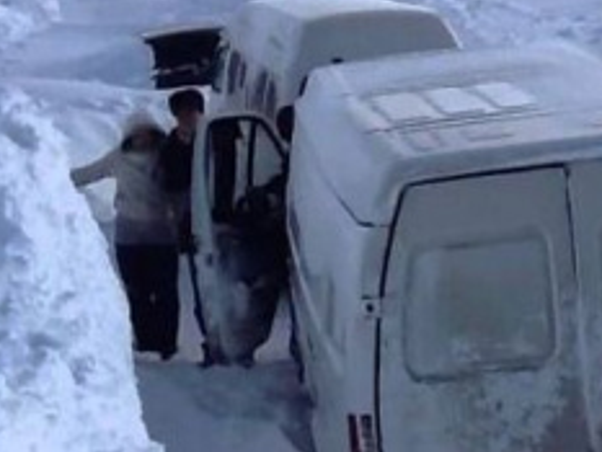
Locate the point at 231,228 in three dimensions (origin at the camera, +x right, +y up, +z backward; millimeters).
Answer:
(-366, -16, -9503)

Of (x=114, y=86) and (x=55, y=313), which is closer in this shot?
(x=55, y=313)

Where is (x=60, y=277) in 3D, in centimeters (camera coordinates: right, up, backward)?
(-85, -19, -647)

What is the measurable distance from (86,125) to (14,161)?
7824 mm

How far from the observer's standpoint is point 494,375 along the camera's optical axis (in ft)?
20.1

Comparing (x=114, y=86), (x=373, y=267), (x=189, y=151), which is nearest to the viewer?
(x=373, y=267)

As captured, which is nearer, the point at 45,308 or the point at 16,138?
the point at 45,308

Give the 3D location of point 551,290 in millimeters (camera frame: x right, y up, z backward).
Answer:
(882, -226, -6141)

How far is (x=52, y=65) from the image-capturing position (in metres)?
20.6

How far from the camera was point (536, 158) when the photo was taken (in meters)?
6.04

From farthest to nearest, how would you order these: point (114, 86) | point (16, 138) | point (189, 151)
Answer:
point (114, 86), point (189, 151), point (16, 138)

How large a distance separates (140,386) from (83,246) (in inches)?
80.9

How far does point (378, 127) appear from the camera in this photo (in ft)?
21.9

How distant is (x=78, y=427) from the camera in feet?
18.4

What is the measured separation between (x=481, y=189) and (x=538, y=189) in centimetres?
20

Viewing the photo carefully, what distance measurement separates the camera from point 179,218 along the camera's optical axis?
1009 cm

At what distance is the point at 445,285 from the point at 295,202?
6.81 feet

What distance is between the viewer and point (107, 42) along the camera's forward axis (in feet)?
72.7

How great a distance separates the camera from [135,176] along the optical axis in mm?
10012

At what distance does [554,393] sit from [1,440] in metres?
2.05

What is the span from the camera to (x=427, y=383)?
20.1 feet

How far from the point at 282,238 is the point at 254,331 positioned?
526mm
